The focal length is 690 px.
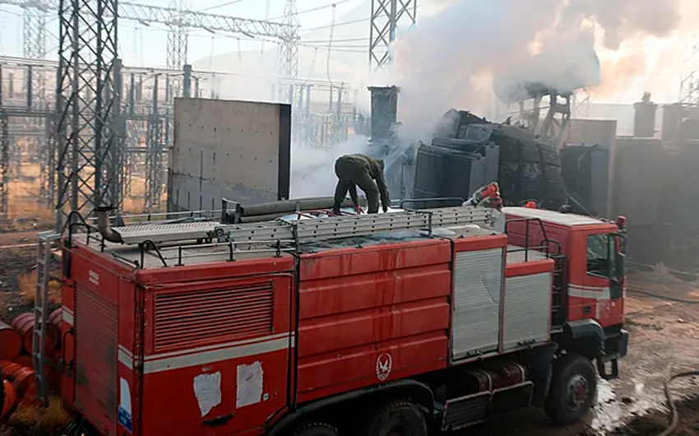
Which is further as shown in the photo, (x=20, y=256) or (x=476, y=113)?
(x=476, y=113)

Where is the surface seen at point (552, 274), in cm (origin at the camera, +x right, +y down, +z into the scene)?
(240, 67, 813)

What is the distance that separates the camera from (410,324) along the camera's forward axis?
6691 millimetres

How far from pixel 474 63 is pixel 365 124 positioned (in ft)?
28.5

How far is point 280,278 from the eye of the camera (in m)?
5.81

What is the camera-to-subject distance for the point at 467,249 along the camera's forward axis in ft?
23.4

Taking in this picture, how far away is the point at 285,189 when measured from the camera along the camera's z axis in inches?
423

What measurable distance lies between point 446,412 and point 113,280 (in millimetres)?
3646

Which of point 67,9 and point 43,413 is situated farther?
point 67,9

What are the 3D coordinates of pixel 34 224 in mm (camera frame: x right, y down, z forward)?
(-11207, 249, 24516)

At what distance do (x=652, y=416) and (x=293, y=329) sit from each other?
5.79m

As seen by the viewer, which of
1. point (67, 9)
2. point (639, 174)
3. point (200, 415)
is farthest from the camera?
point (639, 174)

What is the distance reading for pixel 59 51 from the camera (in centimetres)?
1795

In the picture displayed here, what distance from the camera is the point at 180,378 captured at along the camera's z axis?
205 inches

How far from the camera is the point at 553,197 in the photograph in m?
19.2

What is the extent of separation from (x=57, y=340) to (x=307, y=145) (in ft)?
83.4

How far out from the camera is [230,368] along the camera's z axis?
5492 mm

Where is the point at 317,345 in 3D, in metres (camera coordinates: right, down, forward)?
(-0.28, 1.11, 6.03)

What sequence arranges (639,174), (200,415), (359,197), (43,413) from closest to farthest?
(200,415) < (43,413) < (359,197) < (639,174)

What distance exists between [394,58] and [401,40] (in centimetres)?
75

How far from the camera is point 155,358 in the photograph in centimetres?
511

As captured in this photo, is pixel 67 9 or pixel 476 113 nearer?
pixel 67 9

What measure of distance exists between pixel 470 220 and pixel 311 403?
114 inches
